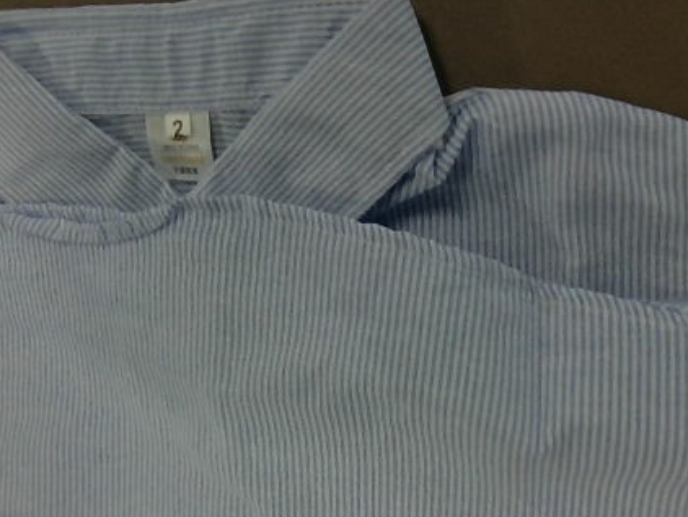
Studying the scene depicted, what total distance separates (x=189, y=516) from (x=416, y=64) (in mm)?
188

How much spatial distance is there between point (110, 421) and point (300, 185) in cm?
12.2

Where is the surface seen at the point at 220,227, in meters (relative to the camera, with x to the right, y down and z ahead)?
(-0.042, -0.010, 0.256)

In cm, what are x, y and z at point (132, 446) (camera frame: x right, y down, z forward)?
(-8.2, 7.3, 29.2)

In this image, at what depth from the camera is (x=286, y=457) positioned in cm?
26.7

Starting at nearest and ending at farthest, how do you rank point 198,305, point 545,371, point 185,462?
1. point 545,371
2. point 198,305
3. point 185,462

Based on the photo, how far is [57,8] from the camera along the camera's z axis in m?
0.276

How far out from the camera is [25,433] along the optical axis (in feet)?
0.998

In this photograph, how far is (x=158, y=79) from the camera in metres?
0.268

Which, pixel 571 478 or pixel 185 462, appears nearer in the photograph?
pixel 571 478

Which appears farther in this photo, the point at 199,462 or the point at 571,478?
the point at 199,462

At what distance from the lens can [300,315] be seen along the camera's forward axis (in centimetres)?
25.2

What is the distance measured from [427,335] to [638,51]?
0.106 m

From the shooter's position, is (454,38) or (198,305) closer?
(454,38)

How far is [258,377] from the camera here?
258mm

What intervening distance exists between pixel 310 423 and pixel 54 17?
0.172 metres

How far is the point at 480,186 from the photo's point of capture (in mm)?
241

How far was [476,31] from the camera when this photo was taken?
0.237 m

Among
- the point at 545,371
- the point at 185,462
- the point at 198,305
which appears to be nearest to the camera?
the point at 545,371

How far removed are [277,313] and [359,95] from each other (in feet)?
0.253

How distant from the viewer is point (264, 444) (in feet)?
0.876

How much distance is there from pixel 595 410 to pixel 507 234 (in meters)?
0.061

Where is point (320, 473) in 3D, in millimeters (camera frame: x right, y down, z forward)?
(-8, 76, 265)
